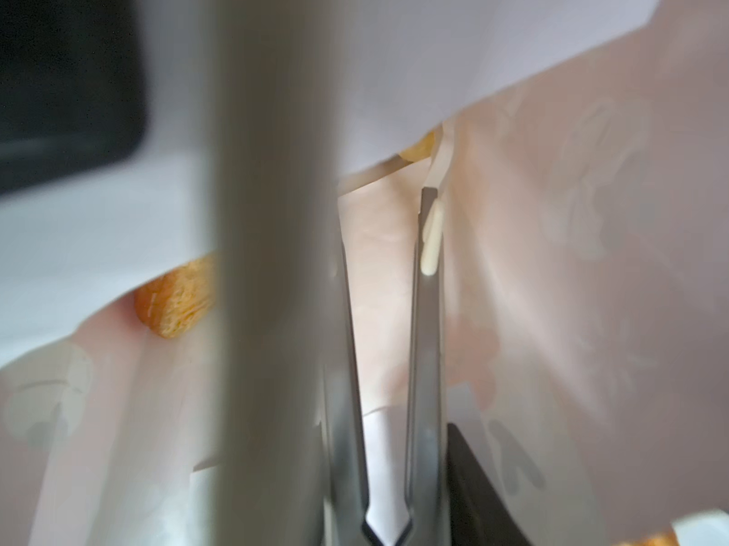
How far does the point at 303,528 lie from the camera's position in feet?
0.204

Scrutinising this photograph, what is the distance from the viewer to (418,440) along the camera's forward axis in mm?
79

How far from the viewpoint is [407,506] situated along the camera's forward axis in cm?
6.3

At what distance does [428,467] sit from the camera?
0.238ft

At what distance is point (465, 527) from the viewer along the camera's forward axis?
0.057 m

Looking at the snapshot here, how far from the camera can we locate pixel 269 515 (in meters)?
0.161

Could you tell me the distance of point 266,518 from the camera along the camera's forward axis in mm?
163

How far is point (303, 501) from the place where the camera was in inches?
2.61
